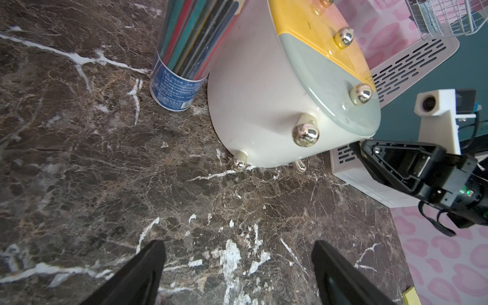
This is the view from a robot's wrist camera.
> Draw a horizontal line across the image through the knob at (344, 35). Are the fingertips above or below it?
Below.
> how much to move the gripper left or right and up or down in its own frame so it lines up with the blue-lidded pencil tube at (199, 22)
Left 3.5 cm; up 11.5 cm.
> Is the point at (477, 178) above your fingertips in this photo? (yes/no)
Yes.
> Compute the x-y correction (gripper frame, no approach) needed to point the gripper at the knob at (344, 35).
Right 12.1 cm; up 11.1 cm.
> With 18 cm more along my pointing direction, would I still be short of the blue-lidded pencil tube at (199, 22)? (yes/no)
No.
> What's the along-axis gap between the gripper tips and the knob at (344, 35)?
16.7 cm.
